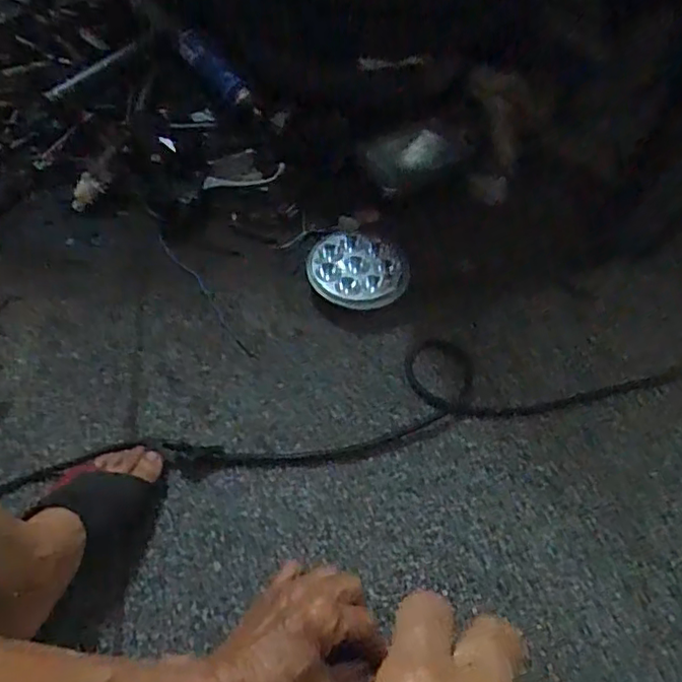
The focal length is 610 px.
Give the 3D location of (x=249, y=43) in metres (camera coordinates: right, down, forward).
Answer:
(-0.129, -0.419, 0.856)

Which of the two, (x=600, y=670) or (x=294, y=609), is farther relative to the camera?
(x=600, y=670)

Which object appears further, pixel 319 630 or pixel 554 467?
pixel 554 467

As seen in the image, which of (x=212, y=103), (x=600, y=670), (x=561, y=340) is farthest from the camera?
(x=212, y=103)

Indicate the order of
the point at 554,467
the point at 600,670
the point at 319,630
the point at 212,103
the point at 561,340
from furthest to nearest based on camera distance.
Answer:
the point at 212,103
the point at 561,340
the point at 554,467
the point at 600,670
the point at 319,630

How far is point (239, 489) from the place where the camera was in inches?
26.04

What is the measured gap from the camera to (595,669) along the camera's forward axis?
23.07 inches

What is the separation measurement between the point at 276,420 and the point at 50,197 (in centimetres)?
48.5

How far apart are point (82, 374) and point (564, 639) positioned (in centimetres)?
60.5

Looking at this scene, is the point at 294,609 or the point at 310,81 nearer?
the point at 294,609

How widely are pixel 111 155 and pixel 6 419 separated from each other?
439 mm

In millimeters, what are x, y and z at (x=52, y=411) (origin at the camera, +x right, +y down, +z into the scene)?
(-336, 82, 707)

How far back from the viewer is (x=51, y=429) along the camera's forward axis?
691 millimetres

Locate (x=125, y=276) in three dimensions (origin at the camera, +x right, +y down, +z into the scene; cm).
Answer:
(-29.5, -8.8, 83.3)

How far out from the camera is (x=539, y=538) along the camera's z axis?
65.0 cm

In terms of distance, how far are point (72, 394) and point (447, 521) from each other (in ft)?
1.496

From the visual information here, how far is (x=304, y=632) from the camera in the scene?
0.352 meters

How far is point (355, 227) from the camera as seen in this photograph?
0.867m

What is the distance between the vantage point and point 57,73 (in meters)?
0.965

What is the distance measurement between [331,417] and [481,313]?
25.0 centimetres

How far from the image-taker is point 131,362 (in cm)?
74.8

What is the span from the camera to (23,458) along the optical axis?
665 millimetres

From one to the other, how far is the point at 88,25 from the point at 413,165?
24.18 inches
